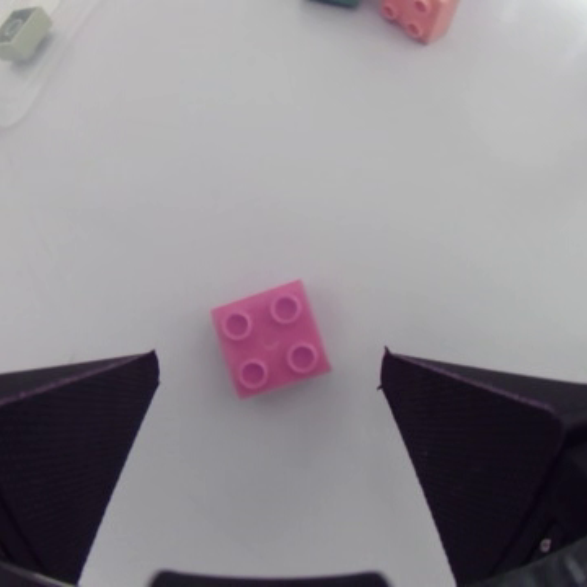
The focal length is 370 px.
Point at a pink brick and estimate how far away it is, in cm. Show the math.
Location: (268, 331)
Opposite edges: (223, 356), (314, 325)
Size in the image = √((314 − 223)² + (356 − 325)²) = 96 px
Physical size ≈ 3.1 cm
Depth = focal length × physical size / size in the image = 370 × 3.1 / 96 = 11.9 cm
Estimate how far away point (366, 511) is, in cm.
11.9
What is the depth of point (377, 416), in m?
0.12
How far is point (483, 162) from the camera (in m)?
0.14
